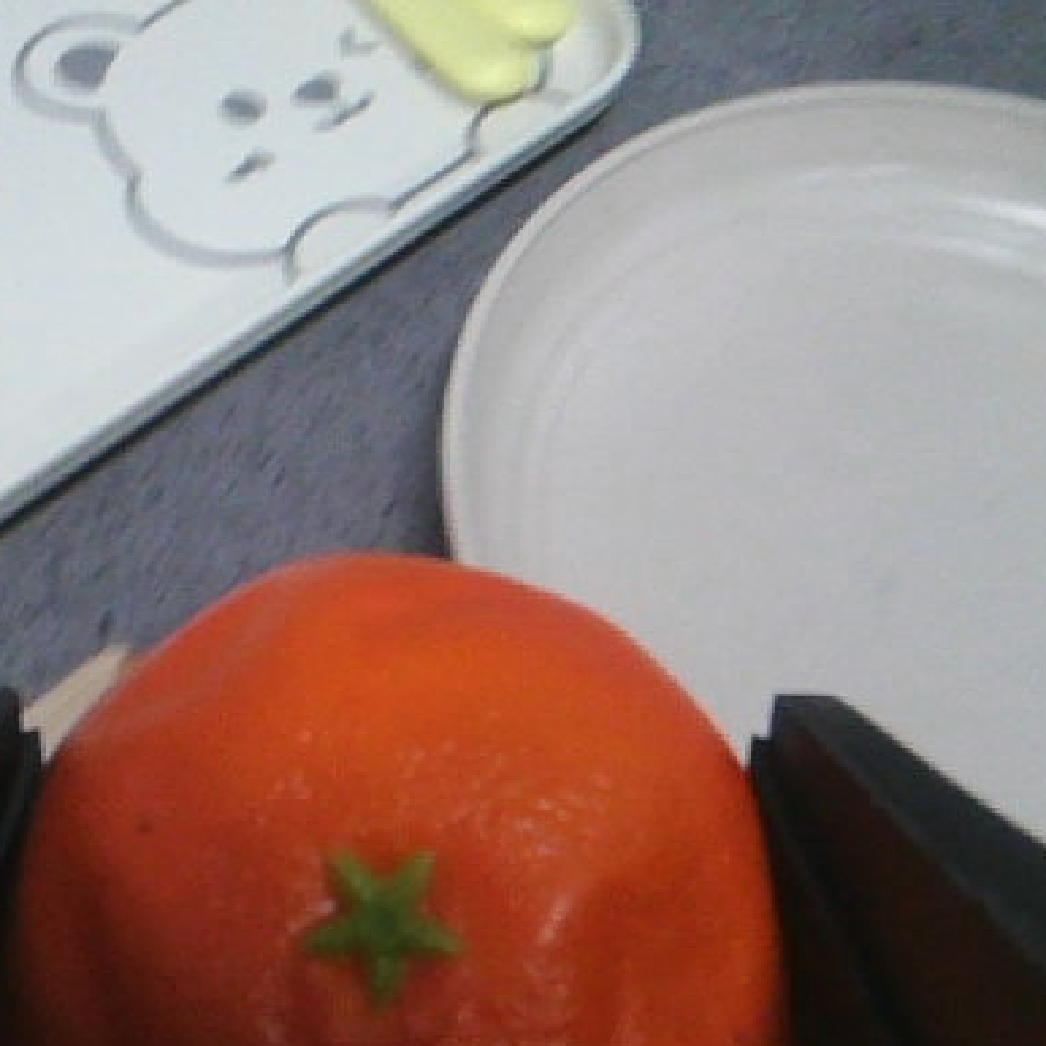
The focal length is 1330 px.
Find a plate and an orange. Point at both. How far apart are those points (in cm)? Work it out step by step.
Plate: pixel (860, 388), depth ≈ 26.7 cm
Orange: pixel (396, 903), depth ≈ 8.3 cm
Offset across the image ≈ 10.3 cm
Depth offset = 26.7 − 8.3 = 18.4 cm
Straight-line distance = √(offset across the image² + depth offset²) = √(10.3² + 18.4²) = 21.1 cm
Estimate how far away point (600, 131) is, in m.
0.32
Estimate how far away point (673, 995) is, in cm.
8.9
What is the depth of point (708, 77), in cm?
33.2
